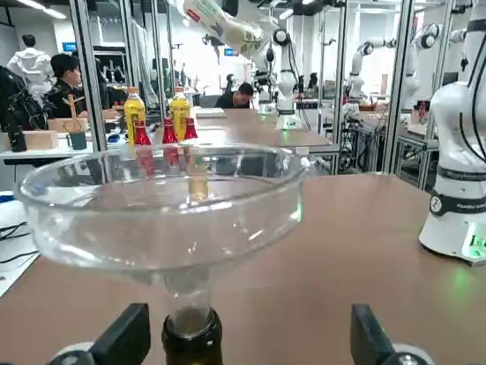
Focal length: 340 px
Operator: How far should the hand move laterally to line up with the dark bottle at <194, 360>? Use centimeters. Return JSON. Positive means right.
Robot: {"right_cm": -2.8}
